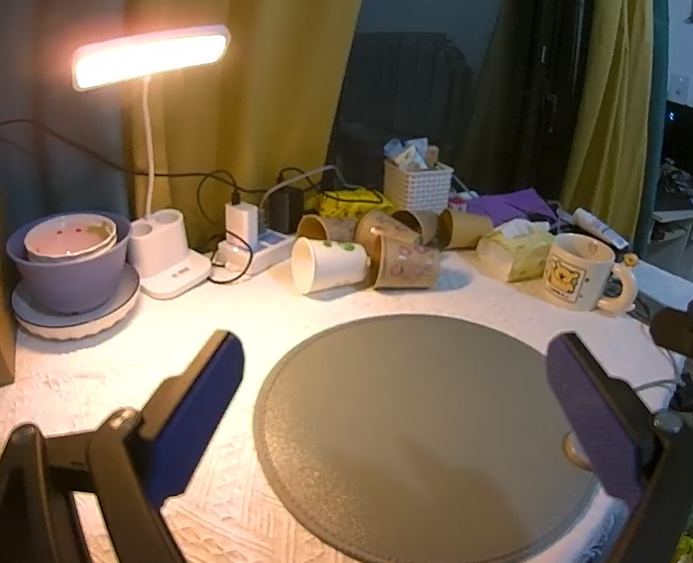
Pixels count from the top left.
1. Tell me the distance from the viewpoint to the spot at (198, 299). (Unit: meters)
That's 0.484 m.
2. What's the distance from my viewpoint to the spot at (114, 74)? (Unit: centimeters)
It's 27.3 cm away.
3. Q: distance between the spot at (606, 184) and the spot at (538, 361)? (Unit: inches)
38.8 in
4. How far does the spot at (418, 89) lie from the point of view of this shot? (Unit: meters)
Depth: 0.997 m.
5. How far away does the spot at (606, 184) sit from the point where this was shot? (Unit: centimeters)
The camera is 106.8 cm from the spot at (606, 184).
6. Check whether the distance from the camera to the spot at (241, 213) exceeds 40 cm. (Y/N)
Y
